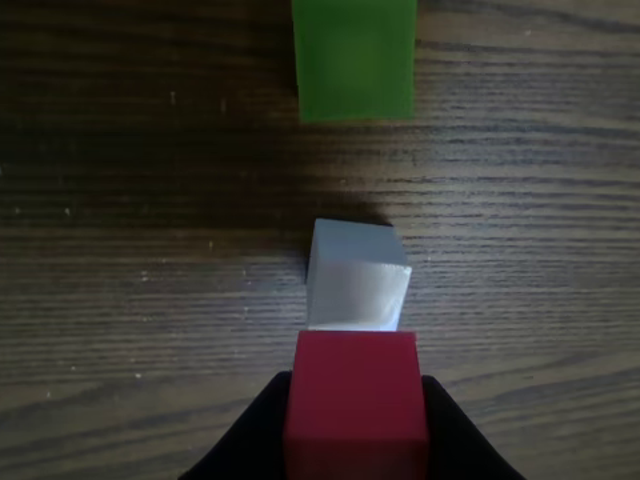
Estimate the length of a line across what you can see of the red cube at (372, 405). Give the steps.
Actual size ~ 2.5 cm
Opposite edges: (288, 405), (423, 405)
Size in pixels = 423 - 288 = 135 px
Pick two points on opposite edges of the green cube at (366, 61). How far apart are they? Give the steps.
Actual size ~ 2.5 cm
Opposite edges: (296, 61), (412, 61)
Size in pixels = 412 - 296 = 116 px
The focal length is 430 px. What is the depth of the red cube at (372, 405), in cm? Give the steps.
Depth = focal length * actual size / size in pixels = 430 * 2.5 / 135 = 8.0 cm
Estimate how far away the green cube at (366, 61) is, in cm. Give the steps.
Depth = focal length * actual size / size in pixels = 430 * 2.5 / 116 = 9.3 cm
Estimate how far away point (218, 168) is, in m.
0.13
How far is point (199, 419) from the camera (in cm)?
16.8
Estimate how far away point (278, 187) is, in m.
0.13
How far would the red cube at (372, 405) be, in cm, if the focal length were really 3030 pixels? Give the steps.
Depth = focal length * actual size / size in pixels = 3030 * 2.5 / 135 = 56.1 cm
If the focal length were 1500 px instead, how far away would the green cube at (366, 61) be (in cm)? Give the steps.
Depth = focal length * actual size / size in pixels = 1500 * 2.5 / 116 = 32.3 cm
